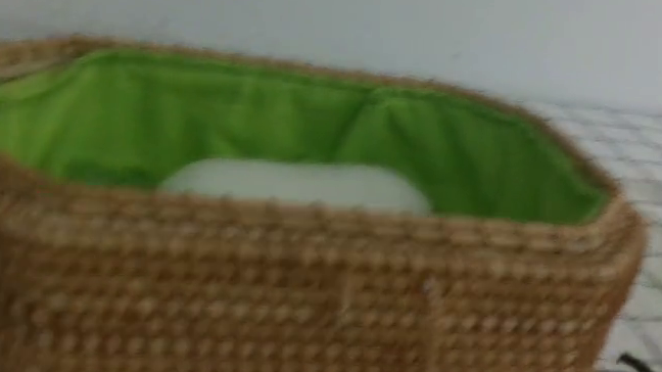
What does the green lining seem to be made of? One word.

Fabric

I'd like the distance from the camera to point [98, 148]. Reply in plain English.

Its depth is about 0.414 m.

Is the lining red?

No, it's green.

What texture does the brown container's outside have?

A woven, bumpy texture

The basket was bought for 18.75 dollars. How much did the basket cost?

The basket cost 18.75 dollars.

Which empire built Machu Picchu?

The Inca Empire

